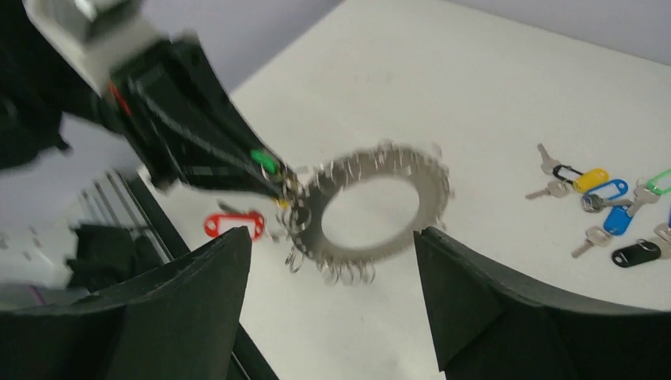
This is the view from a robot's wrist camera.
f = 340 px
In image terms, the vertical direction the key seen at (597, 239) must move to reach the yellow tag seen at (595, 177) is up.
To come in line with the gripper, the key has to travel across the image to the left.
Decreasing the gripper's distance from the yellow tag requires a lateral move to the right.
